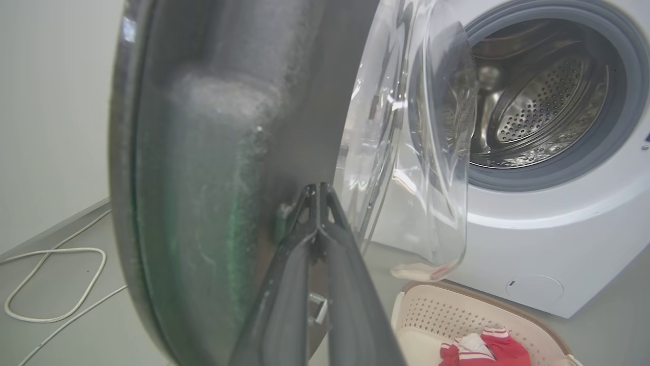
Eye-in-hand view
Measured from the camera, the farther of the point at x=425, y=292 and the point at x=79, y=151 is the point at x=79, y=151.
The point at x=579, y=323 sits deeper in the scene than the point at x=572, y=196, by 0.132 meters.
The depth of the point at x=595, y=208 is 0.448 meters.
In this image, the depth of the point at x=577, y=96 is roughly 0.416 meters.
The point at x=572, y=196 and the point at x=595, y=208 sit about 0.044 meters from each other.
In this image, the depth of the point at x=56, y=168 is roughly 0.641 meters.
